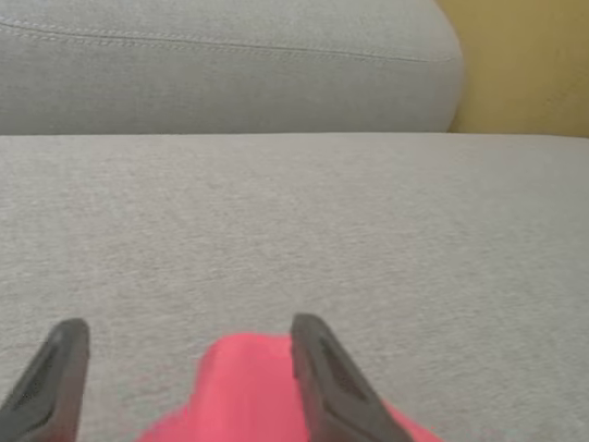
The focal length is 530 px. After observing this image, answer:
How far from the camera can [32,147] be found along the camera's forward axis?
25.9 centimetres

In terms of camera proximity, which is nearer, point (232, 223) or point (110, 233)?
point (110, 233)

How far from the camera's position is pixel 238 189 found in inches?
11.34

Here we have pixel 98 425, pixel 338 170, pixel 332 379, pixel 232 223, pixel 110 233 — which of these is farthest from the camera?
pixel 338 170

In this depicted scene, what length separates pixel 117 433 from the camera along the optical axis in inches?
6.60

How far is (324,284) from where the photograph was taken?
0.842 feet

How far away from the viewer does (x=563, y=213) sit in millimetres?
396

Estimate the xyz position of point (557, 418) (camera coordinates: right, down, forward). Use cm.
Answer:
(11.9, 9.0, 25.7)

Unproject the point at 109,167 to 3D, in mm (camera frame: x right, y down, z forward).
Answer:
(-95, -29, 267)

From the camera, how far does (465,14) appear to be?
2.308 ft

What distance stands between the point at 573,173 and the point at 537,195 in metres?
0.07

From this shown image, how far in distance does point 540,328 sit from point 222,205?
0.575ft

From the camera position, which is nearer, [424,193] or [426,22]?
[424,193]

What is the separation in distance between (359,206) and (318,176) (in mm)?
31

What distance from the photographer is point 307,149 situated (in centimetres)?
35.0

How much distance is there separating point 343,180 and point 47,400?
0.889 feet

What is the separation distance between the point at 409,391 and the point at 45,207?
180 millimetres

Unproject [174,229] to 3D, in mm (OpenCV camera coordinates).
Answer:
(-56, 3, 247)

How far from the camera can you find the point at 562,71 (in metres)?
0.63

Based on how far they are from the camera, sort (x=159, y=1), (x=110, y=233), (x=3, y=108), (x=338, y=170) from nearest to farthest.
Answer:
(x=110, y=233)
(x=338, y=170)
(x=3, y=108)
(x=159, y=1)

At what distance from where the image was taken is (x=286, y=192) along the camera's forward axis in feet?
0.99

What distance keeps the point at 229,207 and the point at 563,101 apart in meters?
0.50
